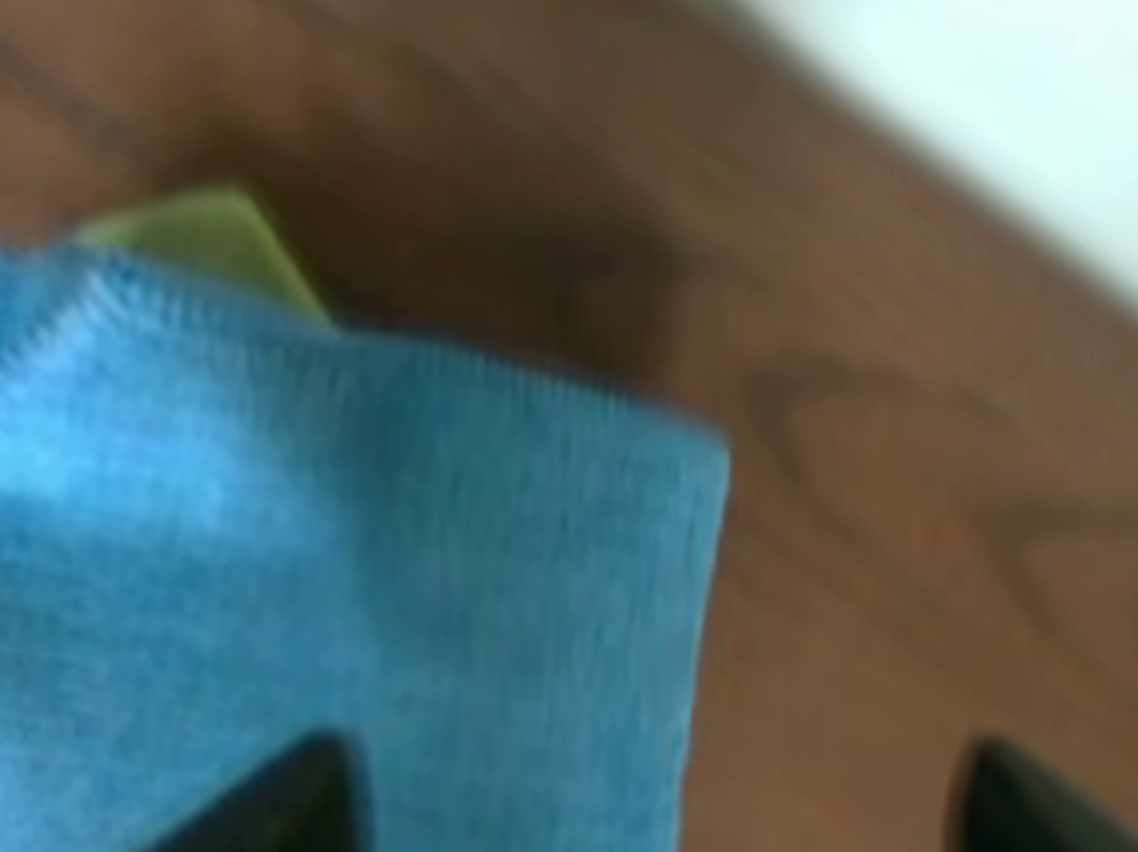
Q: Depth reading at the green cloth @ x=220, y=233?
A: Approx. 253 millimetres
